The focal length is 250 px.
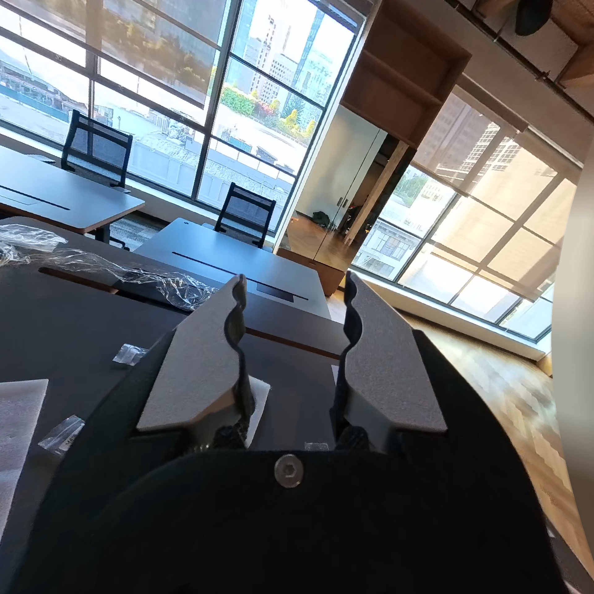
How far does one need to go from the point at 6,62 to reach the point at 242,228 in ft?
9.87

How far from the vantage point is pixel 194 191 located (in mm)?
3249

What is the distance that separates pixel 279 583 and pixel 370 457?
2.5 cm

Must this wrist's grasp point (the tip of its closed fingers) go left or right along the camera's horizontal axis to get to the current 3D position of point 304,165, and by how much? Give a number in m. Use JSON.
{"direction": "right", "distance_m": 0.098}

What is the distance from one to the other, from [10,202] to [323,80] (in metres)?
3.02

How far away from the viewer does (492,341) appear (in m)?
4.72

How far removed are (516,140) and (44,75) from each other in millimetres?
5426

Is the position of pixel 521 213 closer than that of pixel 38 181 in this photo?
No

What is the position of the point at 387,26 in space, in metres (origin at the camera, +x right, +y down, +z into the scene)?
(0.847, -2.532, 2.333)

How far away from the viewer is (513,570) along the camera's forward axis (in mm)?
40

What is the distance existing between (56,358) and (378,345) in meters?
0.46

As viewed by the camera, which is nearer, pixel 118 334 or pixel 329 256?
pixel 118 334

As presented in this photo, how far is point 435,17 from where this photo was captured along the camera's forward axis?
2.30 meters

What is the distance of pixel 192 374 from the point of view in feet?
0.25

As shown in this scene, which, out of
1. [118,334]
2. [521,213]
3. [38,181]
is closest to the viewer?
[118,334]

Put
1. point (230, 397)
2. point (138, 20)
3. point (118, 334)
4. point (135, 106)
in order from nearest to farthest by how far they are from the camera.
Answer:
1. point (230, 397)
2. point (118, 334)
3. point (138, 20)
4. point (135, 106)

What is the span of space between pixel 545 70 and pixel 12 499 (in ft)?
14.82

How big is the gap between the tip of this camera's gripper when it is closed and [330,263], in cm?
314.9

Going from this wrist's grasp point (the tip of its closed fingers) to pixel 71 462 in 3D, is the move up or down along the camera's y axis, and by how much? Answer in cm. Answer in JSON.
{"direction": "down", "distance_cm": 5.1}

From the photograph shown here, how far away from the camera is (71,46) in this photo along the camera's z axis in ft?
8.24

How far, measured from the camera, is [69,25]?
2.42 meters

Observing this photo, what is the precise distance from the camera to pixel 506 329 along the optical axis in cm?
495.9

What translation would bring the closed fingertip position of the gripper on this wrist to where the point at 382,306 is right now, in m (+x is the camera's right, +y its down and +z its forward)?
(0.036, 0.018, -0.049)

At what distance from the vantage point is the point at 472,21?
2065 mm

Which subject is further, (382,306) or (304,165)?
(304,165)

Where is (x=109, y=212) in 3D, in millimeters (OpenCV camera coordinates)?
(-1151, -519, 1534)

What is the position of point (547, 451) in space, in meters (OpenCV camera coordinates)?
(2.665, 1.641, 2.652)
